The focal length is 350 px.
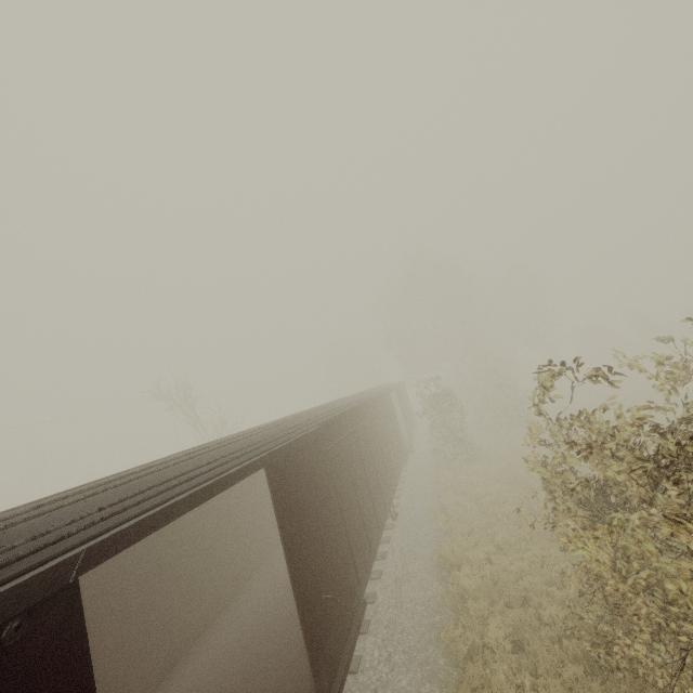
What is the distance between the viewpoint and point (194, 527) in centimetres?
780

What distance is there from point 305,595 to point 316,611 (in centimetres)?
42

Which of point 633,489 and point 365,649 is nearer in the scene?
point 633,489

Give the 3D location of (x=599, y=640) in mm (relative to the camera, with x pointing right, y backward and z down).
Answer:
(4370, -5988, 5081)

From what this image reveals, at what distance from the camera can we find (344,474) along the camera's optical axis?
27.2 ft

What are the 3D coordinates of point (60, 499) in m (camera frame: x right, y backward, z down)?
(-2.93, -3.54, 1.56)

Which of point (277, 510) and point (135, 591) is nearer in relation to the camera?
point (277, 510)

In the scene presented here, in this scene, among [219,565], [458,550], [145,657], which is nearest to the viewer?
[145,657]

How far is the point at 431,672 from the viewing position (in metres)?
6.54

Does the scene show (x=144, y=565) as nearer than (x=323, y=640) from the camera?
No

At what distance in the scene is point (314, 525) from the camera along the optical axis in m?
5.98

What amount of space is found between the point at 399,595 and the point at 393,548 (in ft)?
7.49

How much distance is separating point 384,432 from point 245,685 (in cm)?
989

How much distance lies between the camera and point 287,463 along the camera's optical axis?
5688 mm

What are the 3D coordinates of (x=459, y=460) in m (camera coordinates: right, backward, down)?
(6.68, -20.45, 6.74)

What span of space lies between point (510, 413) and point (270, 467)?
22391 mm

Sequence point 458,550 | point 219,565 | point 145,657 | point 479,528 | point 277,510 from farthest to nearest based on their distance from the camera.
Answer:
point 479,528 → point 458,550 → point 219,565 → point 145,657 → point 277,510

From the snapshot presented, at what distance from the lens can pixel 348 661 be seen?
5496 millimetres

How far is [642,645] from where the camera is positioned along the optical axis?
5.14 metres

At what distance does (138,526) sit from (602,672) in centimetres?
840

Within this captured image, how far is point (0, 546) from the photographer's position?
2.49 m

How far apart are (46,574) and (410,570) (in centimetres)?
1018

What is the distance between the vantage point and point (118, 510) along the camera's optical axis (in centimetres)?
298
